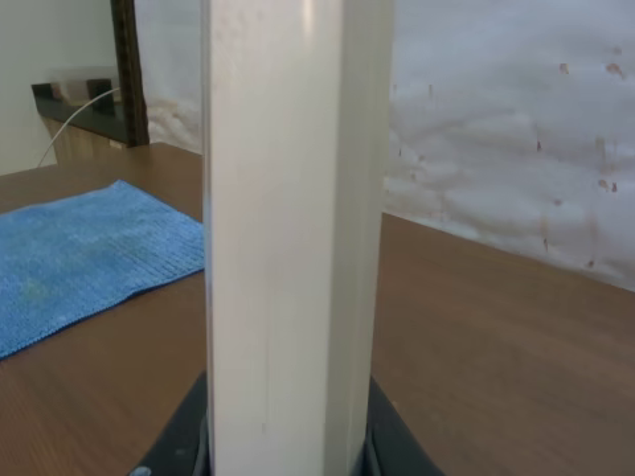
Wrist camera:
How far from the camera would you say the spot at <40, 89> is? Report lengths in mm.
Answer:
The depth is 1373 millimetres.
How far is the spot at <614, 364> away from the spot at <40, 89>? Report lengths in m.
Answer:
Straight line: 1.656 metres.
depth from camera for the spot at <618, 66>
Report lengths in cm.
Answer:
Approximately 37.0 centimetres.
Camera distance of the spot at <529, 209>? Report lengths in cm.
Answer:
Its depth is about 44.5 centimetres.
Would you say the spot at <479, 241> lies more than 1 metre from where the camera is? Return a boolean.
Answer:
false
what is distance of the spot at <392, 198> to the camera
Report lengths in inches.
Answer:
21.5 inches.
